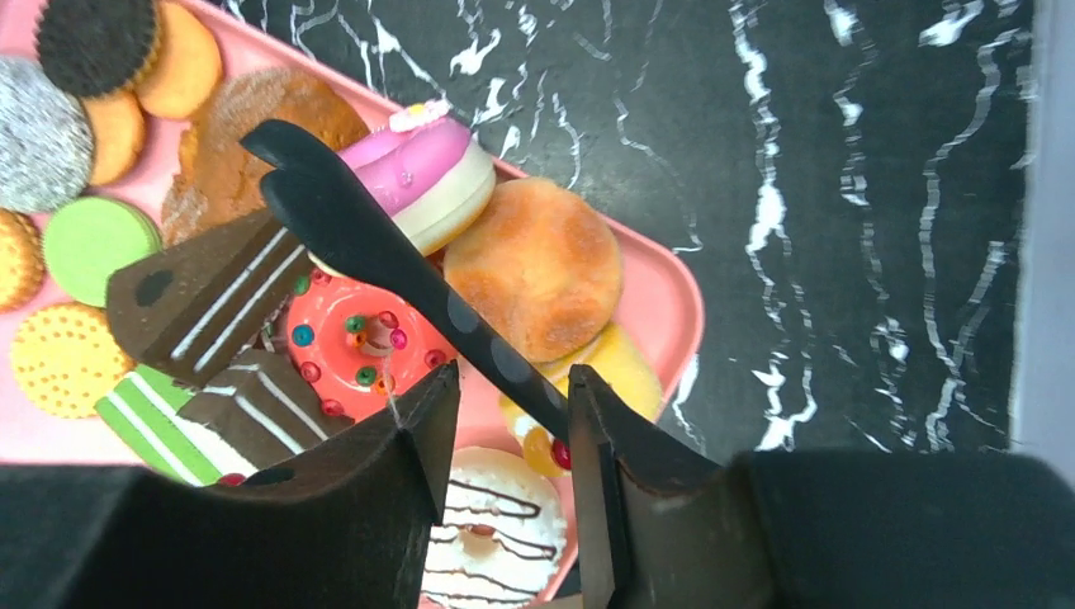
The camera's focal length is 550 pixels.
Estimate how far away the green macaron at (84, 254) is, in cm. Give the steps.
Real size ≈ 4.4 cm
Edge pixels: (57, 282), (131, 207)
Apparent size = √((131 − 57)² + (282 − 207)²) = 105 px
Distance = focal length × real size / apparent size = 550 × 4.4 / 105 = 23.0 cm
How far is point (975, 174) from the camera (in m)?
0.228
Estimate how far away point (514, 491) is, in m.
0.216
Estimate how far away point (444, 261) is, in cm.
20.1
